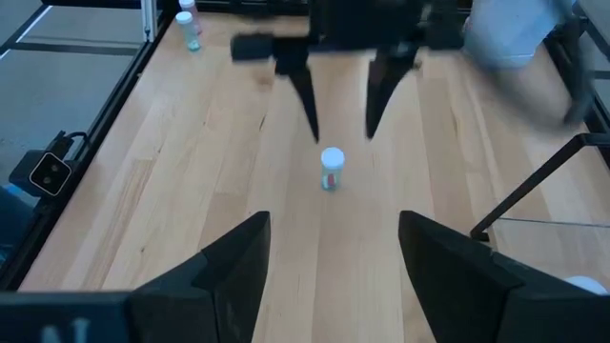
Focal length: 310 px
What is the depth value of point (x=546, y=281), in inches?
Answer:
Approx. 2.4 inches.
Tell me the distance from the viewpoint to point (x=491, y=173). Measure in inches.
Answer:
Approx. 16.3 inches.
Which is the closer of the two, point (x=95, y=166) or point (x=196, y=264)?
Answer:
Point (x=196, y=264).
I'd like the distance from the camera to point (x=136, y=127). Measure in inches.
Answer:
Approx. 18.6 inches.
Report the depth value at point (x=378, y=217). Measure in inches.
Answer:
Approx. 15.1 inches.
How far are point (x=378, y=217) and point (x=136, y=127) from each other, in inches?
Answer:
Approx. 15.0 inches.
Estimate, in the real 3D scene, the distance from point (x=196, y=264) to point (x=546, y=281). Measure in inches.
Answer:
Approx. 2.8 inches.
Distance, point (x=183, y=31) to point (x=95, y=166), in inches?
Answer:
Approx. 10.9 inches.
